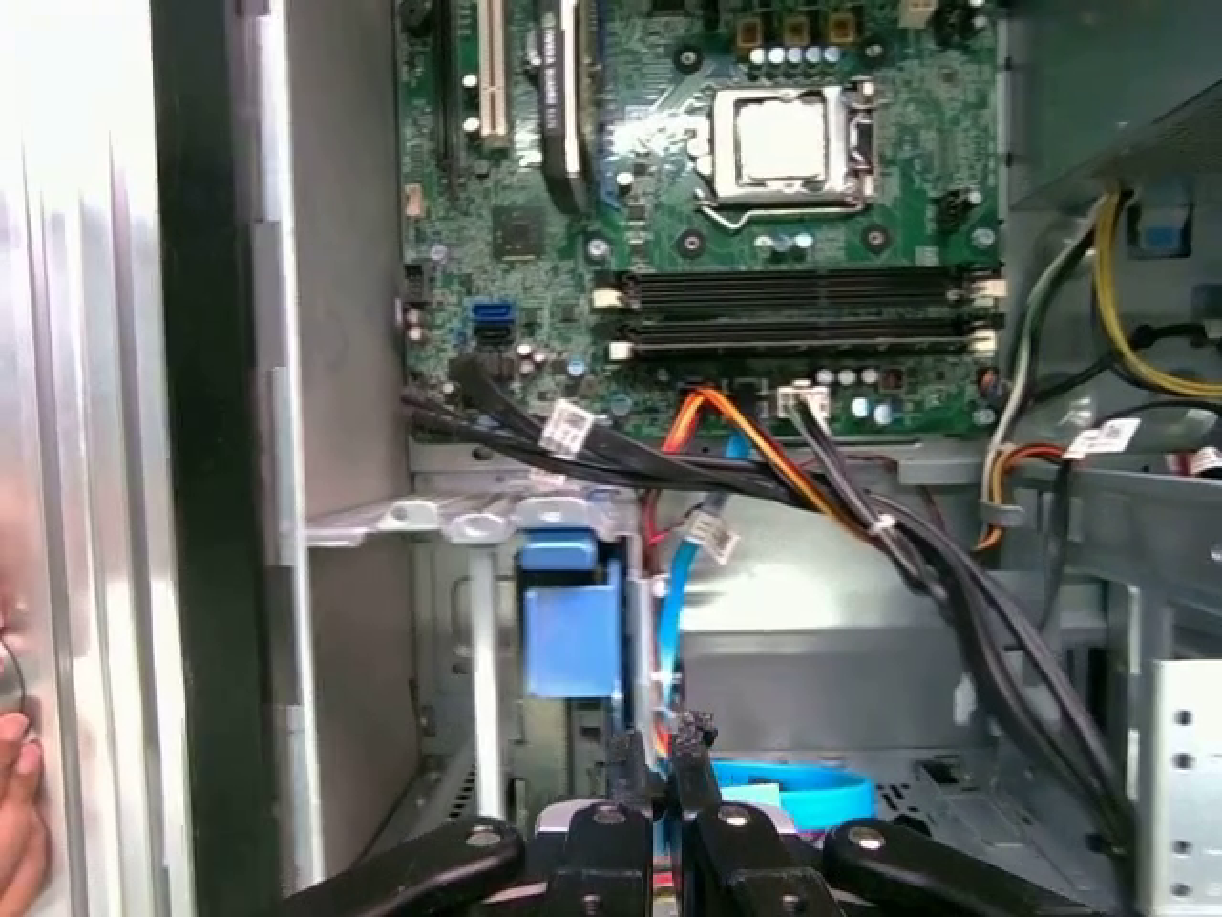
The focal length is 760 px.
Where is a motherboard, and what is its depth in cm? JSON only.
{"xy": [669, 199], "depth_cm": 30.8}
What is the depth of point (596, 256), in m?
0.31
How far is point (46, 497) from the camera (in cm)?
34.4
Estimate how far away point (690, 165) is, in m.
0.31
